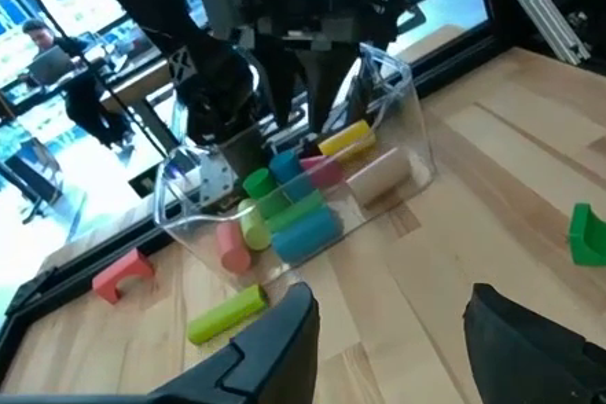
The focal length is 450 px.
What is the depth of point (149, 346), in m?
0.435
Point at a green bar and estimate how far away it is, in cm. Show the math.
Location: (309, 204)
Opposite edges: (270, 227), (321, 196)
Size in pixels = √((321 - 270)² + (227 - 196)²) = 60 px
Actual size ≈ 5.5 cm
Depth = focal length · actual size / size in pixels = 450 · 5.5 / 60 = 41.2 cm
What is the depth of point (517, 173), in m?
0.386
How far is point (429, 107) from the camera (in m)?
0.538
